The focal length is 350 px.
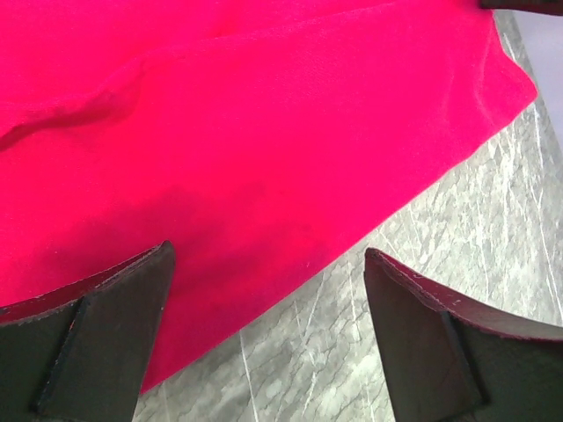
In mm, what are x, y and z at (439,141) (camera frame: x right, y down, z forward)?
(121, -54, 259)

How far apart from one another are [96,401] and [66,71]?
12.3 centimetres

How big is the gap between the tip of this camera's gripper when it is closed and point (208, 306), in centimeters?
3.9

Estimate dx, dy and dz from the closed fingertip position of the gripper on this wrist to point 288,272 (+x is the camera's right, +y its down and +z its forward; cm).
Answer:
(1.1, 1.4, 3.5)

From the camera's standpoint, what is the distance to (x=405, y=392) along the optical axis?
0.326 ft

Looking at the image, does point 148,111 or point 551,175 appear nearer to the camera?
point 148,111

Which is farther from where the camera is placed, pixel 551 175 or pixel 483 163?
pixel 551 175

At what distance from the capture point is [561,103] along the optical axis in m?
0.398

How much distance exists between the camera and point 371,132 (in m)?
0.224

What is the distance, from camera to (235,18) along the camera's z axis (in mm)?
182

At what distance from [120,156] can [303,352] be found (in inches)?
5.31

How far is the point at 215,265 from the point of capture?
0.532ft

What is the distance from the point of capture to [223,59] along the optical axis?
17.4 centimetres

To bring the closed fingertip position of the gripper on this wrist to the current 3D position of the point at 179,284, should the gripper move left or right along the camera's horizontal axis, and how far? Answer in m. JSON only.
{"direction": "left", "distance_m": 0.039}

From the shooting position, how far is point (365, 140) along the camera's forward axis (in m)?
0.221

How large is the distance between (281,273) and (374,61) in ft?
0.517

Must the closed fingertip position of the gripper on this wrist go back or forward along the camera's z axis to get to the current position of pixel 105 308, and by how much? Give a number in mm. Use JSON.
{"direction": "back", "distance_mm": 55}

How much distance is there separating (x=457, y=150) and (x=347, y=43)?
0.127 m

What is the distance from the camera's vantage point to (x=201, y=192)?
0.161 metres

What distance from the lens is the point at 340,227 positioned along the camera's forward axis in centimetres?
20.6

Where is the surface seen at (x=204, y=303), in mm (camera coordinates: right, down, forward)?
(-35, 42, 159)

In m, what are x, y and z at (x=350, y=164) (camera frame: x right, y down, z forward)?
(0.043, -0.030, 0.213)

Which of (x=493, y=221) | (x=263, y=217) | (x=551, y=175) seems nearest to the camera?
(x=263, y=217)

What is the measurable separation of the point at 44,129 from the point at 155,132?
0.138 feet

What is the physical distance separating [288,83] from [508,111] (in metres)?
0.253

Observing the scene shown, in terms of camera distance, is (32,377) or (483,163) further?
(483,163)

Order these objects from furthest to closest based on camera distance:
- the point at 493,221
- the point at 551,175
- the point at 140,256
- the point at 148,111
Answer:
1. the point at 551,175
2. the point at 493,221
3. the point at 148,111
4. the point at 140,256
